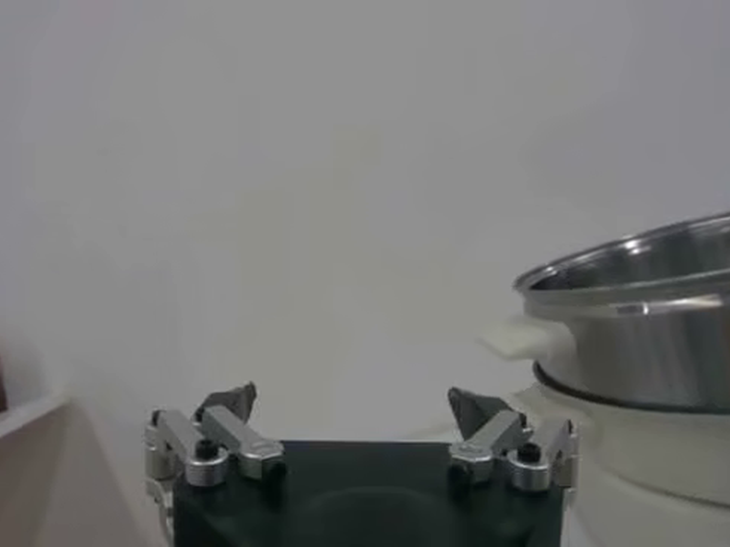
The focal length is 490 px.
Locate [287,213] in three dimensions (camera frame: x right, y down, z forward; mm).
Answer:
(-111, -85, 689)

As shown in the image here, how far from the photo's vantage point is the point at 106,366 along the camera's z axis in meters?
0.694

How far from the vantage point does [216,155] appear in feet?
2.235

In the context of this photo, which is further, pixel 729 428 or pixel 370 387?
pixel 370 387

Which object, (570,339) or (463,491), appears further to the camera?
(570,339)

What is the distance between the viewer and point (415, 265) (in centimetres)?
70.1

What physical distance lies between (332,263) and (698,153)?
0.525 meters

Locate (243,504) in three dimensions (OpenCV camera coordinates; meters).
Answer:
(-0.034, 0.065, 0.134)

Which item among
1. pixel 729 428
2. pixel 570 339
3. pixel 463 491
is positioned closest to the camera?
pixel 463 491

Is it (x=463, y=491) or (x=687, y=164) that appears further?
(x=687, y=164)

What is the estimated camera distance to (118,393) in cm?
69.7

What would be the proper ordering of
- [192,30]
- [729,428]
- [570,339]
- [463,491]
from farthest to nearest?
[192,30] → [570,339] → [729,428] → [463,491]

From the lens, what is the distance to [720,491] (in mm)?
289

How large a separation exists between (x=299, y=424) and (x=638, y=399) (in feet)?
1.646

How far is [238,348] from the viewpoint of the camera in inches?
27.53

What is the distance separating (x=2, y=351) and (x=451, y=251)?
2.216 ft

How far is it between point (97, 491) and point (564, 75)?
903mm

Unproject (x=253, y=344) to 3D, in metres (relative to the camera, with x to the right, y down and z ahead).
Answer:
(-0.162, 0.102, 0.700)

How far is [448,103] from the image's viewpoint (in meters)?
0.688

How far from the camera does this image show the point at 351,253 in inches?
27.41

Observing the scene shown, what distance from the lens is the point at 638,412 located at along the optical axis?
1.003ft

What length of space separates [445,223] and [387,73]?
22.4 centimetres

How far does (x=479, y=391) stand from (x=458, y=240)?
22.1cm
